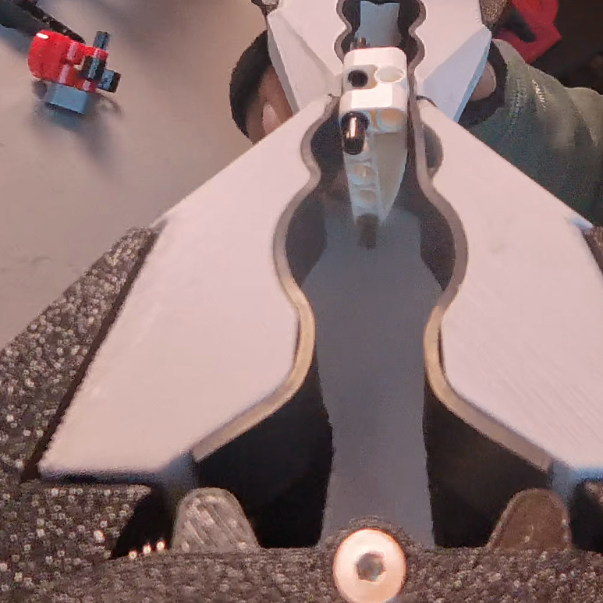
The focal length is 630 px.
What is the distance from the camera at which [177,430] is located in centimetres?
7.4

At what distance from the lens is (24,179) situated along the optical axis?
213 mm

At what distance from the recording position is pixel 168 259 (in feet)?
0.31

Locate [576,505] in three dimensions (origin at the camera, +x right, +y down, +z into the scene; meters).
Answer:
(0.028, 0.019, 0.065)

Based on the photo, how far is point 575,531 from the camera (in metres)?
0.07

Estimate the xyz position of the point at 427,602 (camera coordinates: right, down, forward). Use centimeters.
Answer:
(1.1, 2.3, 5.6)

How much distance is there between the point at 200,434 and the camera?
0.07 metres

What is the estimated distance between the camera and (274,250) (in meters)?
0.09

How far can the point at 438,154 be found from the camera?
0.360 ft

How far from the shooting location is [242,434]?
0.07 metres

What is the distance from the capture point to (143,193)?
24.1cm

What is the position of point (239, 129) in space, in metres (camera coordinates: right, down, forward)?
(-0.028, -0.084, 0.292)
